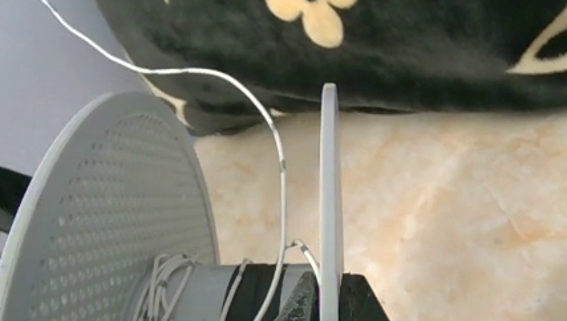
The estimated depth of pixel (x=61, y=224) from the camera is 139 mm.
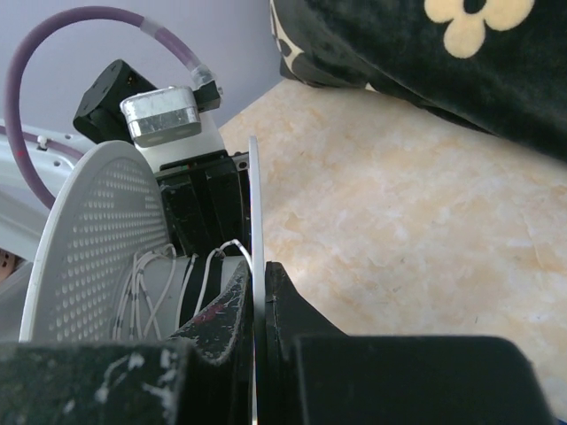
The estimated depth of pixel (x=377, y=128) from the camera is 606 mm.
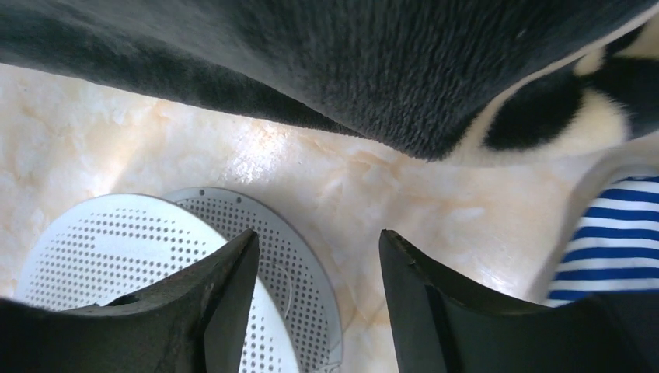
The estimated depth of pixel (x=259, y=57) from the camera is 82 mm.
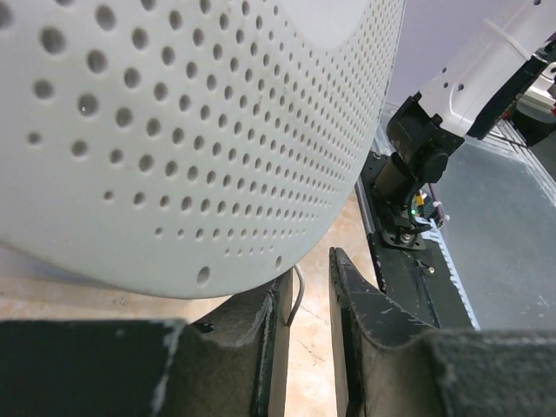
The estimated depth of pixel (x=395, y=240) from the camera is 489 mm.
